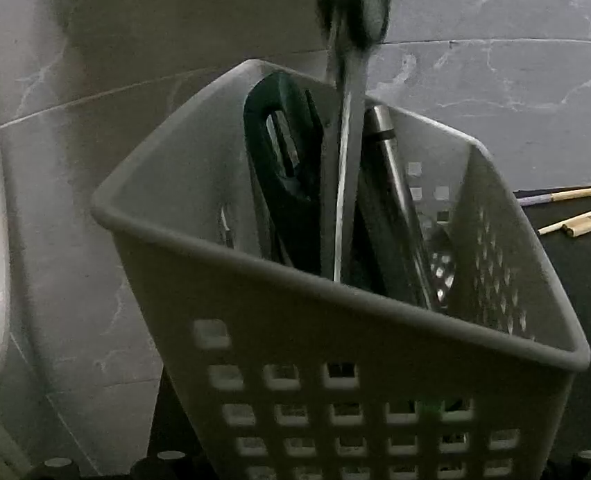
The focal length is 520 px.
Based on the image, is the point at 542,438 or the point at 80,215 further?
the point at 80,215

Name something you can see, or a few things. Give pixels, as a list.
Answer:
- metal rod-like utensil [394,204]
- dark green slotted utensil [283,176]

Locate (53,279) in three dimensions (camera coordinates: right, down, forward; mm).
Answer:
(-241, 33, 474)

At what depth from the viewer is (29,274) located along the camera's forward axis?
471 mm

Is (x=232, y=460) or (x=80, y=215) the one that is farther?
(x=80, y=215)

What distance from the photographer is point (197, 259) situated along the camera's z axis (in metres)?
0.08

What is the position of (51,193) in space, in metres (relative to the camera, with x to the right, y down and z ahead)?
(-0.221, -0.047, 0.432)

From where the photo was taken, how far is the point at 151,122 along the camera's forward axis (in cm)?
40.7

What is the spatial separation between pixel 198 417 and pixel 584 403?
220 millimetres

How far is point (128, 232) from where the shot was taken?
3.01 inches

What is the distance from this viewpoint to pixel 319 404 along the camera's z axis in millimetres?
85

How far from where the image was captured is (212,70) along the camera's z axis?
0.39 metres

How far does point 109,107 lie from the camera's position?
39.9 centimetres

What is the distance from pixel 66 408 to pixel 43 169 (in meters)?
0.30

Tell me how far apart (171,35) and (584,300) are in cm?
35.4

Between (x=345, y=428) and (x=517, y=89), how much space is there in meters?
0.39

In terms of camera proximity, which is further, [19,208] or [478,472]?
[19,208]

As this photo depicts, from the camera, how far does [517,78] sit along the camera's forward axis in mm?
393
